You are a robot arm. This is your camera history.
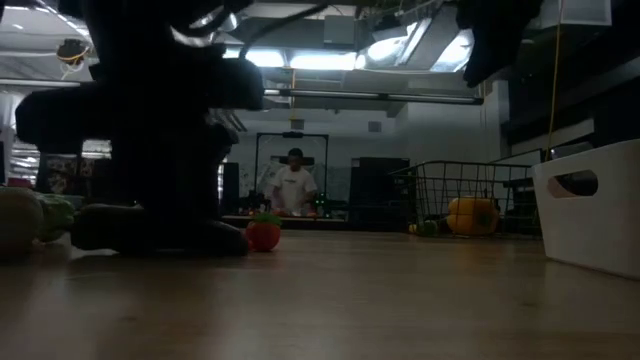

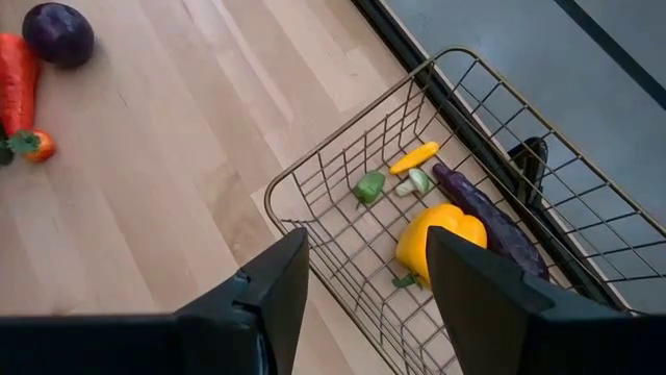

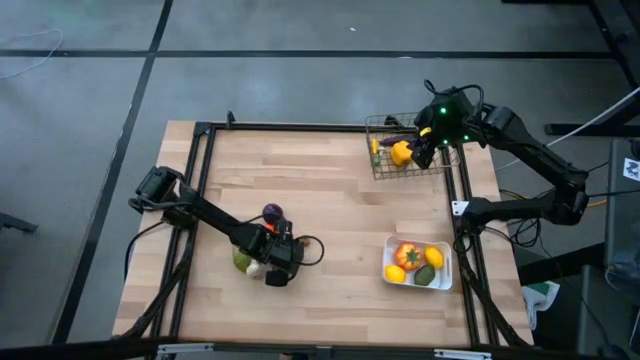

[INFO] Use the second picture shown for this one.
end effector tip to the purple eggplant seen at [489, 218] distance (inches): 10.6
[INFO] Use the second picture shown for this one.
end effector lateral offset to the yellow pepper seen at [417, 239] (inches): 2.7 to the right
